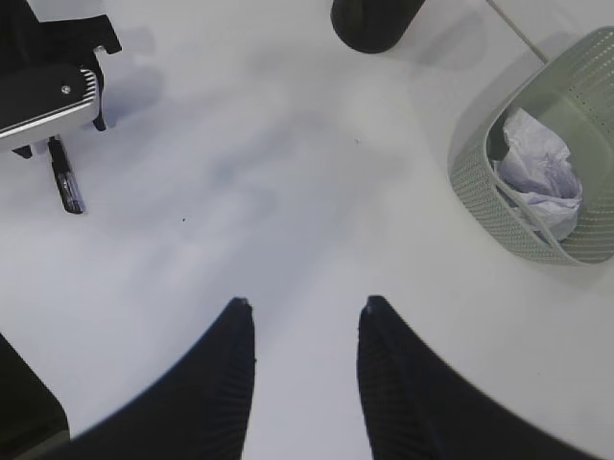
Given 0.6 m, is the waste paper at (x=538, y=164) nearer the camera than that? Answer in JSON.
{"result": true}
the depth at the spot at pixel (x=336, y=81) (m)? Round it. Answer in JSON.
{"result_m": 0.48}
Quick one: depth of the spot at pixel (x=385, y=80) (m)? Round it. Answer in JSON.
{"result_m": 0.48}
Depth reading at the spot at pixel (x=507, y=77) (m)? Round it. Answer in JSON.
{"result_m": 0.51}
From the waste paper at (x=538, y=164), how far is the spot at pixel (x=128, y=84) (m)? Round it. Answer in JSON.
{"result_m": 0.39}
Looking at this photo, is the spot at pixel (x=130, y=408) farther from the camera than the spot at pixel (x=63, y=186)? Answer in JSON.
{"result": false}
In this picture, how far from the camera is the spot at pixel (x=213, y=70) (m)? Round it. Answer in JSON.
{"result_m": 0.46}
